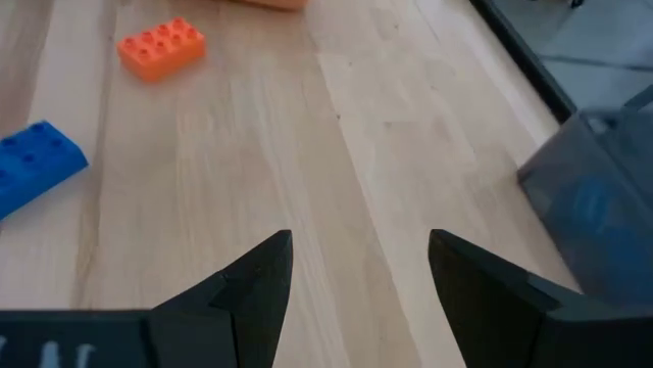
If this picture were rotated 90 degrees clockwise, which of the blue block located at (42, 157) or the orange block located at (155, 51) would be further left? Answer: the blue block
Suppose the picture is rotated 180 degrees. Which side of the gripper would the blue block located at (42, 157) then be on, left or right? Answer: right
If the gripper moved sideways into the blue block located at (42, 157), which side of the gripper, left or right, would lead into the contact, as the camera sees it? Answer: left
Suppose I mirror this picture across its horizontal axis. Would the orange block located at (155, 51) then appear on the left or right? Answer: left
